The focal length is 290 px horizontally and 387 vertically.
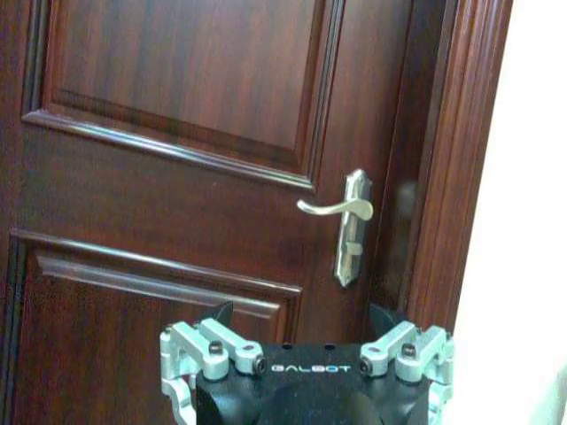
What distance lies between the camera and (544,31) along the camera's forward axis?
0.39 meters

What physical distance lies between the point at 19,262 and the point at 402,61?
0.64m

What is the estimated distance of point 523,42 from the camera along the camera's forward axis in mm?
389

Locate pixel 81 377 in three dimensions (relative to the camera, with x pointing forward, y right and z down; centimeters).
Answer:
(44.5, -32.6, 19.1)

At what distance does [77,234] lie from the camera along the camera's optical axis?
1.410 feet

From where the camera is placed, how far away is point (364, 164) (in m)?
0.47

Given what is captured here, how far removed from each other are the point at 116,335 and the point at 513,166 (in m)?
0.62

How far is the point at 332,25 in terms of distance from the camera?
454 mm

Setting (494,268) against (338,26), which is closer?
(494,268)

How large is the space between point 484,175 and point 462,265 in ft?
0.34

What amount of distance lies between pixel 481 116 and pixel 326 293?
290 mm

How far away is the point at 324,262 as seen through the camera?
1.560ft

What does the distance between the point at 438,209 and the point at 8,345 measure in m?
0.64

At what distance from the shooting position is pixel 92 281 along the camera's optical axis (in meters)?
0.44

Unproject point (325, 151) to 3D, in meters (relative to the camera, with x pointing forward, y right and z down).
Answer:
(0.465, 0.060, -0.078)

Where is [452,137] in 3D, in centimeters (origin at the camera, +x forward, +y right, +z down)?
(37.1, 21.3, -7.6)

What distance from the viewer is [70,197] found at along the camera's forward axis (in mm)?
425

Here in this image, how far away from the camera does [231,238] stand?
0.46m

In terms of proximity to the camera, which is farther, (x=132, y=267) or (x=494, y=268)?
(x=132, y=267)

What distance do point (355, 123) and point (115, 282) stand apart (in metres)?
0.42
